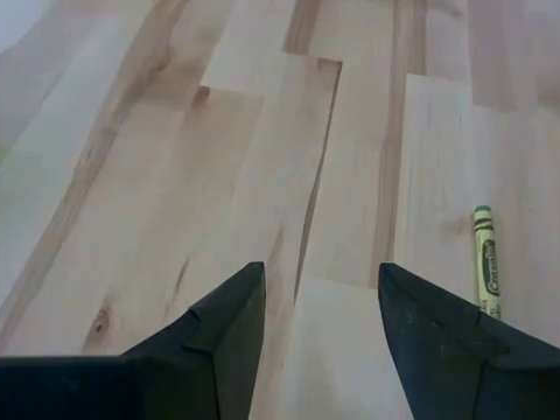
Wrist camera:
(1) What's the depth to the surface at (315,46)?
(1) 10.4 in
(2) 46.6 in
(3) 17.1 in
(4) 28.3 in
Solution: 1
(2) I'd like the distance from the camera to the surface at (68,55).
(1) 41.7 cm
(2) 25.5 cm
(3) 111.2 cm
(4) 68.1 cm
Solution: 2
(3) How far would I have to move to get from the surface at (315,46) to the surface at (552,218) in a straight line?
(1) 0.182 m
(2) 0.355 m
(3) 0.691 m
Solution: 1
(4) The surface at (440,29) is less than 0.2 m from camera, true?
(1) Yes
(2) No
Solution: 2
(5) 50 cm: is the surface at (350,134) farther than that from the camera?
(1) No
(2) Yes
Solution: 1
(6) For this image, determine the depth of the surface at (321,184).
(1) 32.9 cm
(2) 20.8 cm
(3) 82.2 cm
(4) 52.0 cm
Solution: 2
